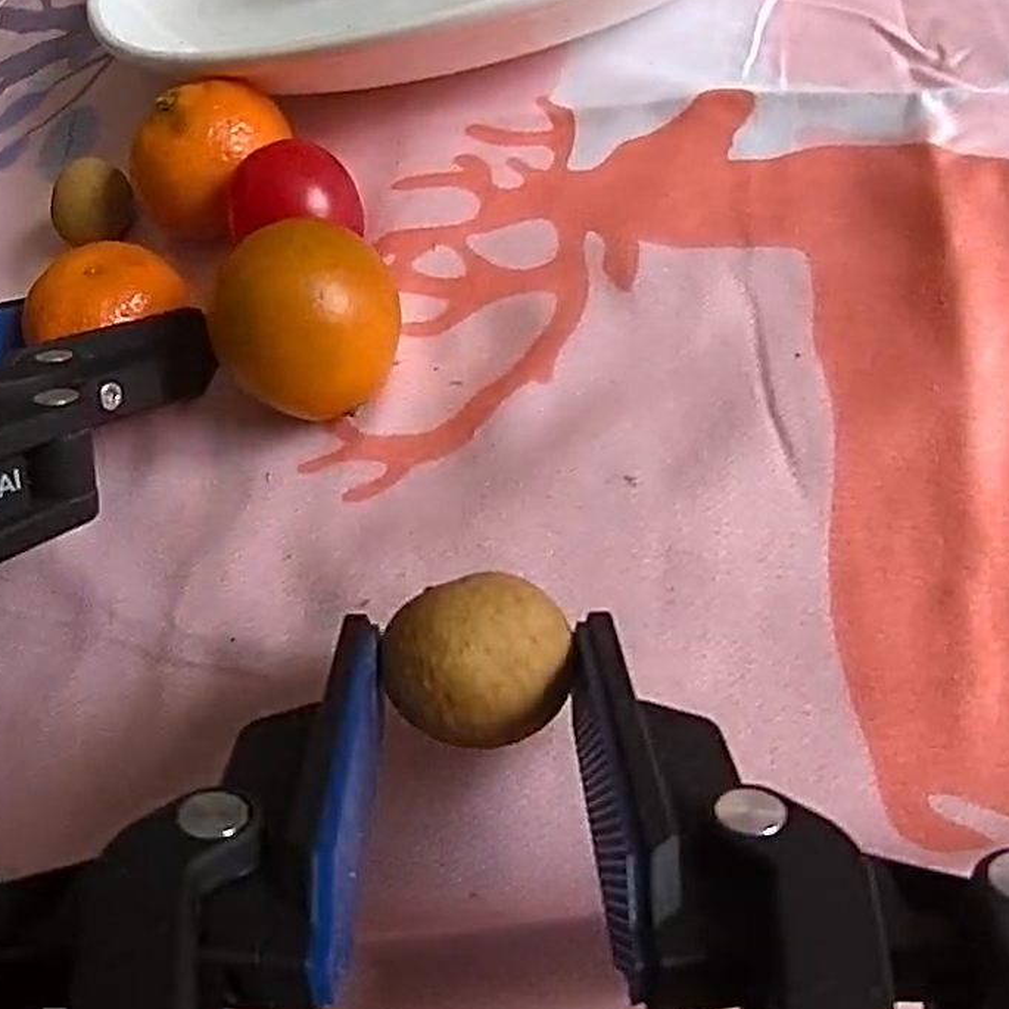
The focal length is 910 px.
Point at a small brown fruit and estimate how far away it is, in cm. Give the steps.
Pixel: (476, 659)
Opposite edges: (475, 573), (475, 749)
Size in pixels = 749 - 573 = 176 px
Actual size ~ 2.3 cm
Distance from the camera = focal length * actual size / size in pixels = 910 * 2.3 / 176 = 11.9 cm
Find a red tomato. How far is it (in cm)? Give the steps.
Pixel: (287, 180)
Opposite edges: (227, 191), (355, 185)
Size in pixels = sqrt((355 - 227)**2 + (191 - 185)**2) = 128 px
Actual size ~ 2.8 cm
Distance from the camera = focal length * actual size / size in pixels = 910 * 2.8 / 128 = 19.9 cm
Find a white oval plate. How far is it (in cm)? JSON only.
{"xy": [336, 0], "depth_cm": 25.8}
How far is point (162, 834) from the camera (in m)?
0.072
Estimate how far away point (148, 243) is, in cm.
22.7
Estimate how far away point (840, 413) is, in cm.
14.5
